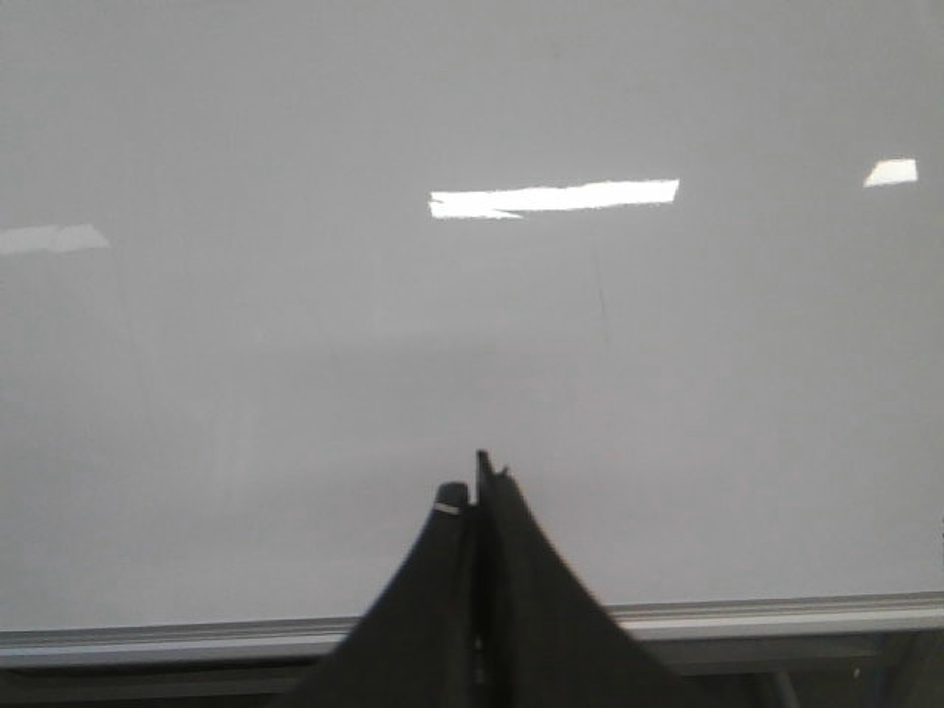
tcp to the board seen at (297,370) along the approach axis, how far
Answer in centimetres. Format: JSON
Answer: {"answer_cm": 22.9}
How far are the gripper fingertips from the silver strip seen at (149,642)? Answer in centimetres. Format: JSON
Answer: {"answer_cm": 33.1}
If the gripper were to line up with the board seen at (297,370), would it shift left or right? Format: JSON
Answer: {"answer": "left"}
